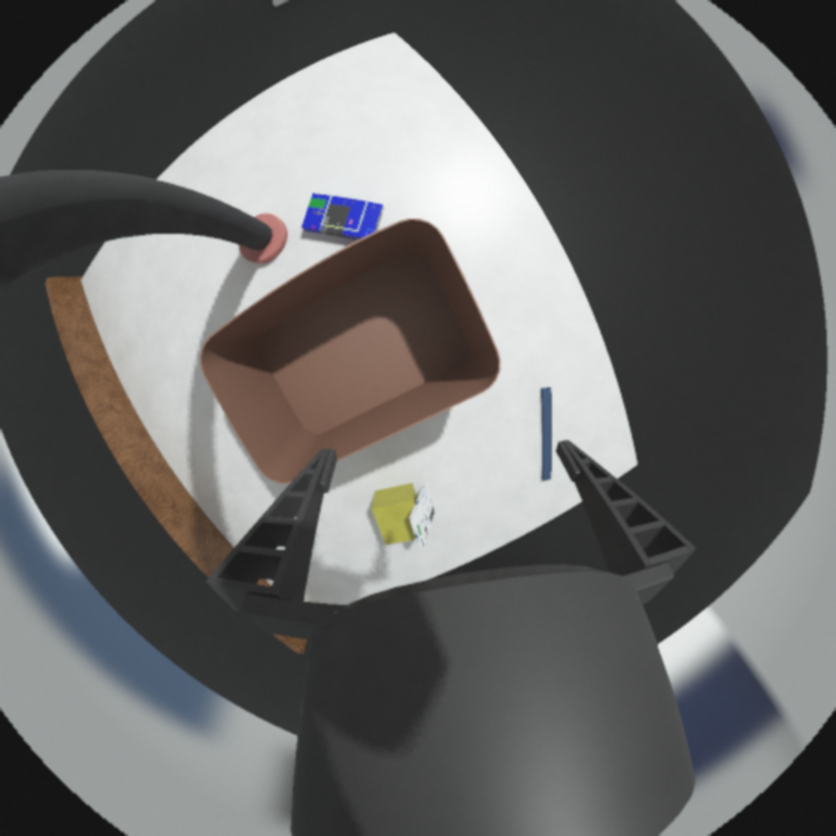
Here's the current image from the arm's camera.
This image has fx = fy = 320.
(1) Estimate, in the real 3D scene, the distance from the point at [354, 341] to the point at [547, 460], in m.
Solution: 0.415 metres
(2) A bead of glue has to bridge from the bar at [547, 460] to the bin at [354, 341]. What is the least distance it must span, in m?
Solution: 0.144 metres
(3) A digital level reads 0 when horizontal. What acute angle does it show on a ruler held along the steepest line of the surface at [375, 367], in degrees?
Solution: 0 deg
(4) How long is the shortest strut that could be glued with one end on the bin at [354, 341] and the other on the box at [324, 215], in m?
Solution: 0.038 metres
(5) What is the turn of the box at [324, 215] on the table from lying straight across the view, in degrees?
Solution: 15 deg
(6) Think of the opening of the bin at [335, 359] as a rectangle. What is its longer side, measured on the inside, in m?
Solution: 0.323 metres
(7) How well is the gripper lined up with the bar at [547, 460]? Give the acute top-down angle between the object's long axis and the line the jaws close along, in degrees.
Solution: 83 deg
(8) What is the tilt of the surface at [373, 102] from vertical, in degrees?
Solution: 90 deg
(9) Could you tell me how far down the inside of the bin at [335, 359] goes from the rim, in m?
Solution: 0.180 metres
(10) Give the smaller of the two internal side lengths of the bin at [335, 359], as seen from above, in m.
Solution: 0.207 metres
